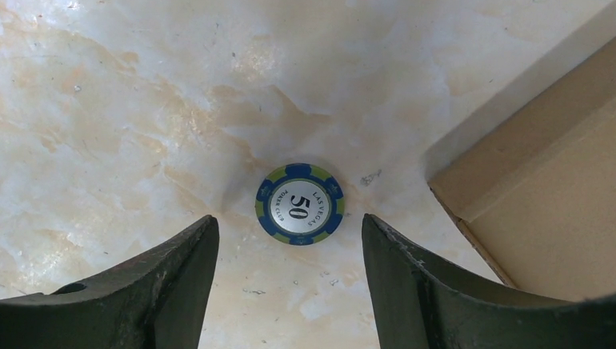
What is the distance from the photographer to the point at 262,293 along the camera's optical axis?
0.17 metres

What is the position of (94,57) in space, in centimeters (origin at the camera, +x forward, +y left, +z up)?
(13.2, 8.3, 4.6)

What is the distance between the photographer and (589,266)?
17.3cm

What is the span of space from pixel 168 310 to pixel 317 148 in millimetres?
85

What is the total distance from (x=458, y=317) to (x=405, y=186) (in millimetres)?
95

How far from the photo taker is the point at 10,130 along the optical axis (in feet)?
0.46

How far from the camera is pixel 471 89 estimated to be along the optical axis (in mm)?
140

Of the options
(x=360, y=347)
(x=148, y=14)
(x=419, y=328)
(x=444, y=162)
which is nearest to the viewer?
(x=419, y=328)

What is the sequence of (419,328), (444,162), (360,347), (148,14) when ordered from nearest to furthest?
(419,328) < (148,14) < (444,162) < (360,347)

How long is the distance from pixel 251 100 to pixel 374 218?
69 mm

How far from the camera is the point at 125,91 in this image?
137 millimetres

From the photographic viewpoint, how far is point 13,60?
5.16 inches

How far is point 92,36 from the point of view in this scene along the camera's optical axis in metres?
0.13

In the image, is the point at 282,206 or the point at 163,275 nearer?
the point at 163,275

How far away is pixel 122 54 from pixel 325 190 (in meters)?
0.10

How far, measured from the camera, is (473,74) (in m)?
0.14

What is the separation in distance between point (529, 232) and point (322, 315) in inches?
4.30

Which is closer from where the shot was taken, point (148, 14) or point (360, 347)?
point (148, 14)

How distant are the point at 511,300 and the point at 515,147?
0.08 m

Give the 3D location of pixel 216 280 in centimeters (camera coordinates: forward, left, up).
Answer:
(17.2, 4.6, -5.3)

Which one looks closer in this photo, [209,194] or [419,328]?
[419,328]

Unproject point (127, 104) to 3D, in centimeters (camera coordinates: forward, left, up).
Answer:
(13.9, 7.4, 2.9)

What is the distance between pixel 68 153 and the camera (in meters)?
0.14
